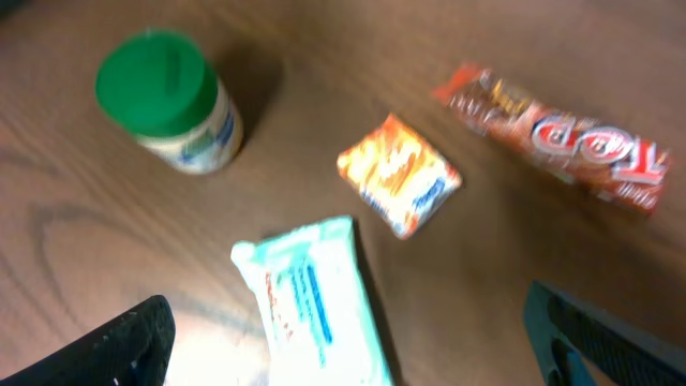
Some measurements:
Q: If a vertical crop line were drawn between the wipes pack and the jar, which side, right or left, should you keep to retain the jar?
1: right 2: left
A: 2
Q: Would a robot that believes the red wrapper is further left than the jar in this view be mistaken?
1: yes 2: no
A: 1
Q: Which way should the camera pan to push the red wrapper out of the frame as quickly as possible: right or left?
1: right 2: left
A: 2
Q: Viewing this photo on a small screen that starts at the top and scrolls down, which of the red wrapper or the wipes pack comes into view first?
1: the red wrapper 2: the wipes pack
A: 1
